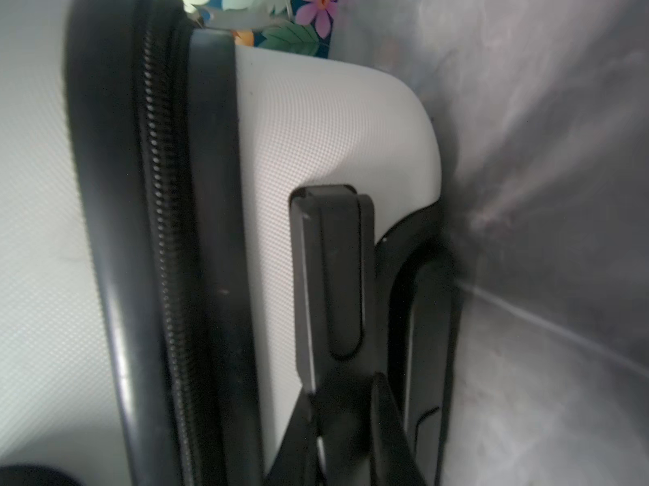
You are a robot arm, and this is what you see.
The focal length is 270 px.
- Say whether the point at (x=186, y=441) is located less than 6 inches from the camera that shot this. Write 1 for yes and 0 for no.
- 1
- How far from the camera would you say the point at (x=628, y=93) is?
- Approx. 2.4 inches.
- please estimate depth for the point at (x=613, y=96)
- Approx. 2.5 inches.
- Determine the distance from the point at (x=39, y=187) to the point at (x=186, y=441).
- Approx. 2.9 inches.
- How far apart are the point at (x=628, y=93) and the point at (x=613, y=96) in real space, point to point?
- Approx. 0.1 inches.
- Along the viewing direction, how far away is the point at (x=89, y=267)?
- Approx. 3.0 inches.
